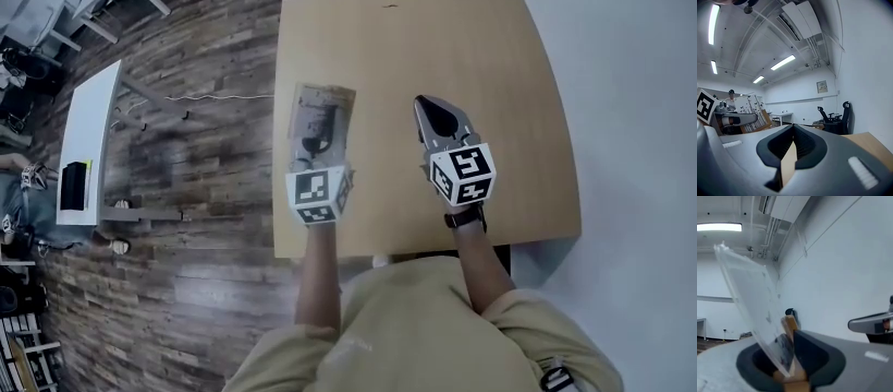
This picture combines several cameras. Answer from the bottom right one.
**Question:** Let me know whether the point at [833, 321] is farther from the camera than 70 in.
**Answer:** no

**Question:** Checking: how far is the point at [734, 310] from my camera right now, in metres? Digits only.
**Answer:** 2.026

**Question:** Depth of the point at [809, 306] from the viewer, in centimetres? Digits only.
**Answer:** 125.5

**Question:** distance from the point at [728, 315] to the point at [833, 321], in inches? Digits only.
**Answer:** 102.0

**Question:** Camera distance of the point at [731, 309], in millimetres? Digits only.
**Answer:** 1992

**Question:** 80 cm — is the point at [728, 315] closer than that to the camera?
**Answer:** no

